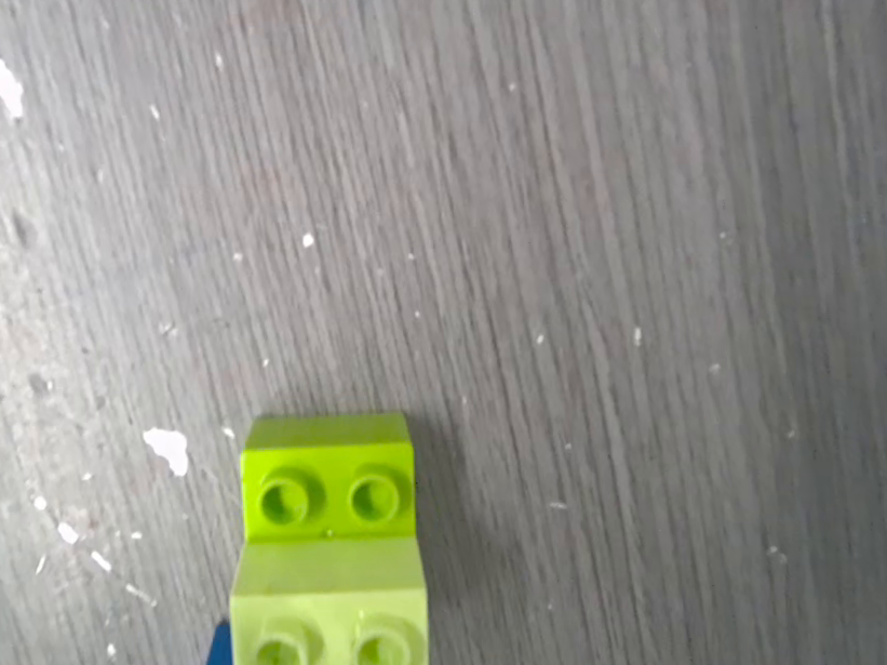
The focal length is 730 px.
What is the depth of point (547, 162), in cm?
14.0
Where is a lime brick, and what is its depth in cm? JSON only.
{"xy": [324, 468], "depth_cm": 12.9}
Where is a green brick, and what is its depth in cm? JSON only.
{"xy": [332, 599], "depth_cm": 11.2}
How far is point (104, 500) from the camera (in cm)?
15.2
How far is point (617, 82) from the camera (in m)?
0.138
